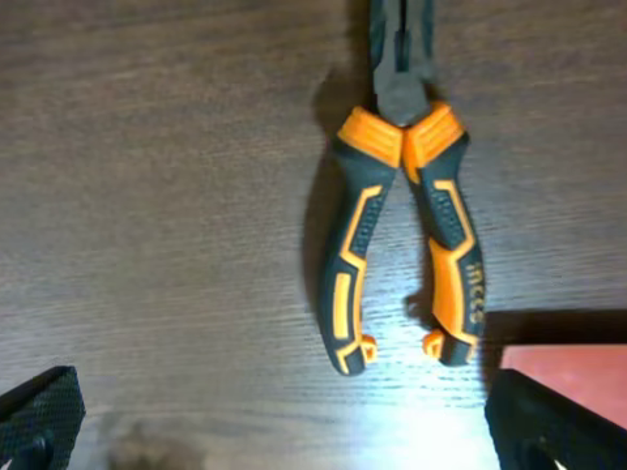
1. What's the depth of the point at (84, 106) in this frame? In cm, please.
The point at (84, 106) sits about 13.9 centimetres away.
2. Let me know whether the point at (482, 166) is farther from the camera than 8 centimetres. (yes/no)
yes
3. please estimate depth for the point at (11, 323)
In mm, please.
Close to 171 millimetres.
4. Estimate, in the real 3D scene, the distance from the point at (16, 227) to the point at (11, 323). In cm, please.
Just about 4.7 centimetres.
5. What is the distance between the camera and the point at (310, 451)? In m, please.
0.215 metres or so.
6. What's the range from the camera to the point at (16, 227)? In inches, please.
It's 6.1 inches away.
